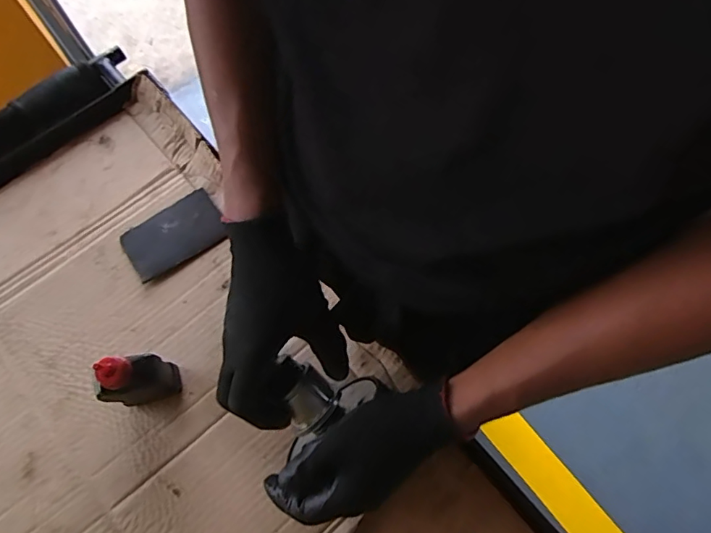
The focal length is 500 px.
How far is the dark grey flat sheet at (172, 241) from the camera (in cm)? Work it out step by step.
Endpoints: (130, 262), (219, 210)
Real span: about 12.1 cm
Span in pixels = sqrt((219 - 130)^2 + (262 - 210)^2) = 103 px
Distance = focal length * real span / span in pixels = 500 * 12.1 / 103 = 58.7 cm
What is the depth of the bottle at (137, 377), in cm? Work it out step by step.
Endpoints: (95, 384), (181, 378)
Real span: about 8.2 cm
Span in pixels = sqrt((181 - 95)^2 + (384 - 378)^2) = 86 px
Distance = focal length * real span / span in pixels = 500 * 8.2 / 86 = 47.7 cm
